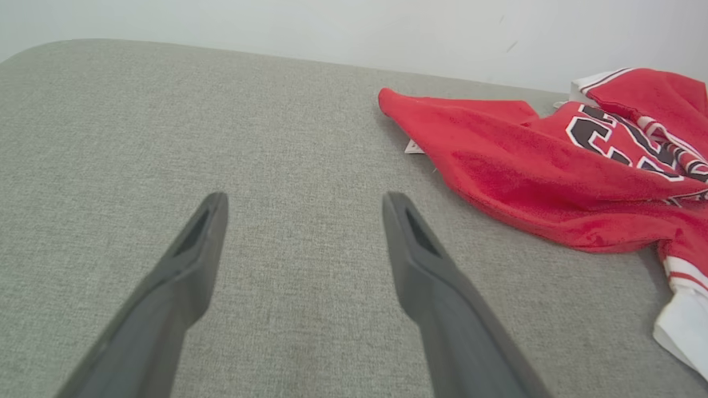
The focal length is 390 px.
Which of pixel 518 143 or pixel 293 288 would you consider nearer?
pixel 293 288

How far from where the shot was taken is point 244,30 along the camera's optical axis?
55.4 centimetres

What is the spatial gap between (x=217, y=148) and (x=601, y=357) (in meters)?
0.259

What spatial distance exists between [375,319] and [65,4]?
63.2 centimetres

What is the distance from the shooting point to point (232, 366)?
0.599 ft

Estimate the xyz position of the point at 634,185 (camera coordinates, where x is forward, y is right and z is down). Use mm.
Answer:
(267, 175, -9)

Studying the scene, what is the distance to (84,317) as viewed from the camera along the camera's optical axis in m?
0.179

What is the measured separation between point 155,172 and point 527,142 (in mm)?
245

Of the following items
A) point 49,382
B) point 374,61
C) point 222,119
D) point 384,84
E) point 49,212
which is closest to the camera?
point 49,382

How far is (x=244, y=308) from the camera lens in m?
0.199

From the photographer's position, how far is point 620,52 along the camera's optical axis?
625 mm

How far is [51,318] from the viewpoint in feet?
0.577

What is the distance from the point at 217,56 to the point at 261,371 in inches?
12.97

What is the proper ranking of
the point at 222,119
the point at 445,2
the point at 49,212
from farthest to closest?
the point at 445,2 > the point at 222,119 > the point at 49,212

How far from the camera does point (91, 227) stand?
0.209 metres

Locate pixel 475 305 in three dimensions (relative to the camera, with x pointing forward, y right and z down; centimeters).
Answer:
(7.3, 2.1, 1.8)

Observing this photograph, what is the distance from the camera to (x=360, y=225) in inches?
9.70

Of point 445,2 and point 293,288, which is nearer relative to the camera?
point 293,288

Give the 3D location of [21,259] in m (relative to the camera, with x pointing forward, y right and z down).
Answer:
(0.189, -0.178, 0.034)

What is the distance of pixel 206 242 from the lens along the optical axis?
0.278ft

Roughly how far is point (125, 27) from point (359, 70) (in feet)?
1.275

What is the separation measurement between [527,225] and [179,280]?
23.7 cm

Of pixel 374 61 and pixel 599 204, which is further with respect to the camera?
pixel 374 61
